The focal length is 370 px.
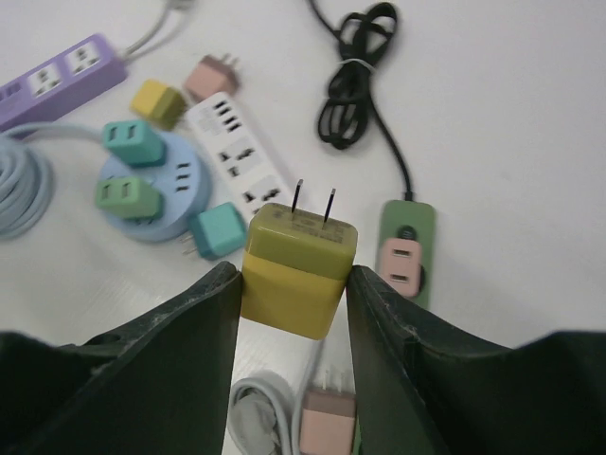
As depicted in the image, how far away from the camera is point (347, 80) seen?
0.365m

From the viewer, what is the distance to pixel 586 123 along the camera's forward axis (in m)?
0.349

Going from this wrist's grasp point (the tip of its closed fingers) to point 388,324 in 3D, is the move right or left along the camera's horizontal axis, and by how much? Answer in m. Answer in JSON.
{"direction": "right", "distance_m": 0.023}

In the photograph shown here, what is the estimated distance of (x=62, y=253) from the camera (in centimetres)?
38.0

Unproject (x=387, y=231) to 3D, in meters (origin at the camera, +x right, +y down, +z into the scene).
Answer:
(0.074, 0.006, 0.317)

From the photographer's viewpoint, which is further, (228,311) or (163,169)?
(163,169)

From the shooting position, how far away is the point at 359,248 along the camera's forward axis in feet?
1.126

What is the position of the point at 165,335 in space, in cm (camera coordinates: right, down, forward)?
(-2.7, 2.2, 7.5)

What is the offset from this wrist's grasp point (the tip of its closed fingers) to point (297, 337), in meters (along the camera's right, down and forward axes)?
(0.000, 0.081, 0.179)

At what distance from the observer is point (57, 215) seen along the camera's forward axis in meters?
0.393

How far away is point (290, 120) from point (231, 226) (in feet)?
0.433

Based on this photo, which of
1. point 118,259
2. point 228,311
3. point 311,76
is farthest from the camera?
point 311,76

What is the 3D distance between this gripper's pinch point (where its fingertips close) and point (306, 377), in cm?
19.5

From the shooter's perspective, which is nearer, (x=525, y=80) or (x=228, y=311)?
(x=228, y=311)

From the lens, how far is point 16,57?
46.5cm

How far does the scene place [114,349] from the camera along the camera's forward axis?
63 millimetres

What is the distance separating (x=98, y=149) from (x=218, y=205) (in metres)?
0.159

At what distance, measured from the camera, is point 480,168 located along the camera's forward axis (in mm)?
350

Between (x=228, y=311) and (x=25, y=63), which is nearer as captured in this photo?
(x=228, y=311)

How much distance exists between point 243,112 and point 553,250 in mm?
325

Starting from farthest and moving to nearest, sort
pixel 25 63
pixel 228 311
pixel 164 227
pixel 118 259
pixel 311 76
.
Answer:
pixel 25 63 > pixel 311 76 > pixel 118 259 > pixel 164 227 > pixel 228 311

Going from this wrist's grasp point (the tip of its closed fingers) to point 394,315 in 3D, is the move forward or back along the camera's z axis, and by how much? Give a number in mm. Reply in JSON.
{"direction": "back", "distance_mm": 60}

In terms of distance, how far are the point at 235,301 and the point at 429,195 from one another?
0.269 metres

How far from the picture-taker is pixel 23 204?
37.8 centimetres

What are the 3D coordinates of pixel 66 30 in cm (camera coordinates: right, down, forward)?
(-29.6, -24.5, 46.5)

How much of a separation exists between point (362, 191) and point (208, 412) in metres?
0.288

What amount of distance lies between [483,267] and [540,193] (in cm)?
8.9
